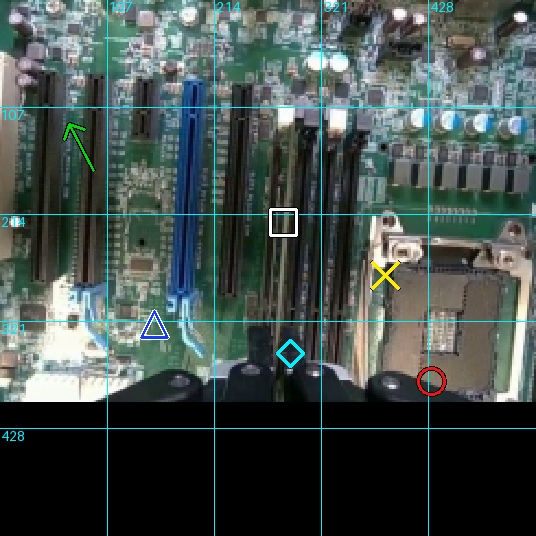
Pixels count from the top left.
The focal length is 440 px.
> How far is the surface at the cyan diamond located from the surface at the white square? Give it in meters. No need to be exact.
0.07 m
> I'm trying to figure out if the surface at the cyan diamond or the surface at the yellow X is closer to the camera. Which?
the surface at the cyan diamond
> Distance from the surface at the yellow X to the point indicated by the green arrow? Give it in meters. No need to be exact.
0.15 m
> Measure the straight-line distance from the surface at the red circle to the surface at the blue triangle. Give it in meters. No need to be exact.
0.13 m
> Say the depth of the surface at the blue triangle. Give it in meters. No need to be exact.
0.19 m
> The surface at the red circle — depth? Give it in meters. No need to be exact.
0.20 m
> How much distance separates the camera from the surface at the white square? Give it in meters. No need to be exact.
0.19 m
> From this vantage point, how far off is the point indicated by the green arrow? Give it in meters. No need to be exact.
0.18 m
